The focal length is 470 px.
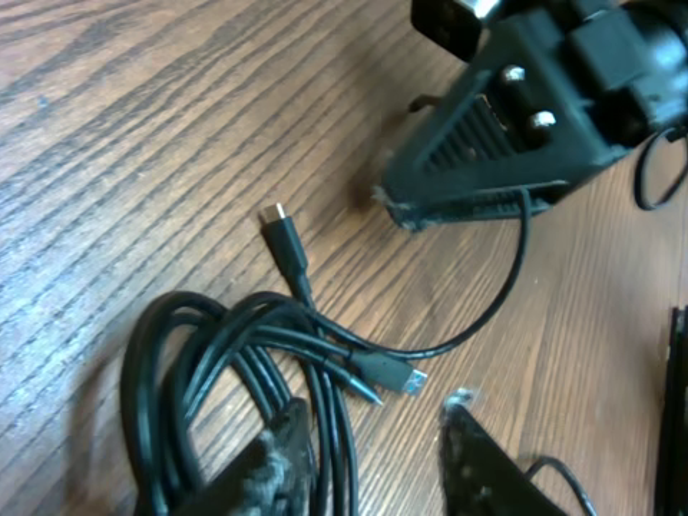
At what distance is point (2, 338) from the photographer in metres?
0.141

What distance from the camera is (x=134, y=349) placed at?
154 mm

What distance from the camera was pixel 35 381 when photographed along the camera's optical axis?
143 mm

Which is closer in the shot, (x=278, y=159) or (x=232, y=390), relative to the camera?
(x=232, y=390)

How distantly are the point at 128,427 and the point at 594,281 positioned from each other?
15.26 inches

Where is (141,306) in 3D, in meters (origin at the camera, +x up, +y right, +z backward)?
(-0.017, -0.069, -0.167)

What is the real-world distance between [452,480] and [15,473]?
125 mm

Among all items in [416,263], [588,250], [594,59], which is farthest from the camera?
[588,250]

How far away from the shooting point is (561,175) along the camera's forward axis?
16.6cm

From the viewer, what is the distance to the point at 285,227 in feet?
0.667

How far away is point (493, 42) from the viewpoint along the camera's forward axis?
0.171m

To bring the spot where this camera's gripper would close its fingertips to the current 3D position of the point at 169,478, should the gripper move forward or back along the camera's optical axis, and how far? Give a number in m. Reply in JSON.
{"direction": "forward", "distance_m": 0.053}

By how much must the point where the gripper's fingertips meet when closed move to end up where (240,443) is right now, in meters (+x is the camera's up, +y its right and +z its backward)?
(-0.035, -0.045, -0.080)

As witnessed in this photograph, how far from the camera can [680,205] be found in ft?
2.158

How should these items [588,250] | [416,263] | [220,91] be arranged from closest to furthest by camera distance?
[220,91], [416,263], [588,250]

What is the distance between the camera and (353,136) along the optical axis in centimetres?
25.3

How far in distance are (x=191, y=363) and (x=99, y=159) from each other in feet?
0.257

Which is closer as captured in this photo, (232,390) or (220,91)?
(232,390)

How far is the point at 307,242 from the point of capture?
21.6cm

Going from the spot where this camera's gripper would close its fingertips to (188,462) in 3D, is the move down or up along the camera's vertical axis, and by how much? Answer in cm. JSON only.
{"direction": "down", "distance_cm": 3.0}

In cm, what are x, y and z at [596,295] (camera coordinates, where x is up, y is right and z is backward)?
(-3.4, 22.7, -39.8)

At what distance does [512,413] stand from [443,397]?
0.065 m

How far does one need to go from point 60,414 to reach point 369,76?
0.223 metres

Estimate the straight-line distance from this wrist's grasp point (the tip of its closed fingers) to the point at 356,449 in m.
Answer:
0.122

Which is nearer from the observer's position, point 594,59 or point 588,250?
point 594,59

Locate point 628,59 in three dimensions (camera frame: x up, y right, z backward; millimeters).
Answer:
(70, 100, -155)

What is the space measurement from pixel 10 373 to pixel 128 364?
30mm
